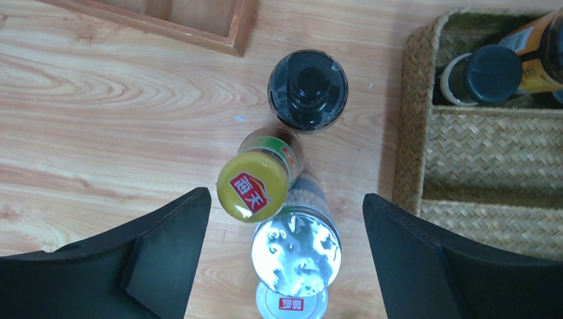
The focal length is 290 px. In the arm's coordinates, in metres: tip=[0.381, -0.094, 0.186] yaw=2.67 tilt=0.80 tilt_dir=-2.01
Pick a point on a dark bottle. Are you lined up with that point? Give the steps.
Dark bottle: at (307, 90)
Spot straight below the gripper: (285, 198)
Error right in the image ≈ 0.012 m
Error up in the image ≈ 0.063 m
Image right, in the arm's axes = (cos(yaw), sin(yaw)) = (cos(2.67), sin(2.67)) = (-0.891, 0.454)
Image up, in the arm's axes = (-sin(yaw), cos(yaw)) = (-0.454, -0.891)
Move = error right · image right + error up · image up = 0.012 · (-0.891, 0.454) + 0.063 · (-0.454, -0.891) = (-0.039, -0.051) m
Target = tip + move = (0.381, -0.094) + (-0.039, -0.051) = (0.342, -0.145) m
Length of the move = √((-0.039)² + (-0.051)²) = 0.064 m
Lined up (within 0.02 m)? 0.064 ≥ 0.02, so no
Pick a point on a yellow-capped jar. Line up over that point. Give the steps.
Yellow-capped jar: at (252, 187)
Spot straight below the gripper: (285, 198)
Error right in the image ≈ -0.013 m
Error up in the image ≈ 0.009 m
Image right, in the arm's axes = (cos(yaw), sin(yaw)) = (cos(2.67), sin(2.67)) = (-0.891, 0.454)
Image up, in the arm's axes = (-sin(yaw), cos(yaw)) = (-0.454, -0.891)
Move = error right · image right + error up · image up = -0.013 · (-0.891, 0.454) + 0.009 · (-0.454, -0.891) = (0.007, -0.014) m
Target = tip + move = (0.381, -0.094) + (0.007, -0.014) = (0.388, -0.108) m
Length of the move = √(0.007² + (-0.014)²) = 0.016 m
Already lined up (within 0.02 m)? 0.016 < 0.02, so yes
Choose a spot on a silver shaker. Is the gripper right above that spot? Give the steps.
Silver shaker: at (296, 249)
Spot straight below the gripper: (285, 198)
Error right in the image ≈ 0.007 m
Error up in the image ≈ -0.037 m
Image right, in the arm's axes = (cos(yaw), sin(yaw)) = (cos(2.67), sin(2.67)) = (-0.891, 0.454)
Image up, in the arm's axes = (-sin(yaw), cos(yaw)) = (-0.454, -0.891)
Move = error right · image right + error up · image up = 0.007 · (-0.891, 0.454) + (-0.037) · (-0.454, -0.891) = (0.011, 0.036) m
Target = tip + move = (0.381, -0.094) + (0.011, 0.036) = (0.392, -0.058) m
Length of the move = √(0.011² + 0.036²) = 0.038 m
Lined up (within 0.02 m)? 0.038 ≥ 0.02, so no
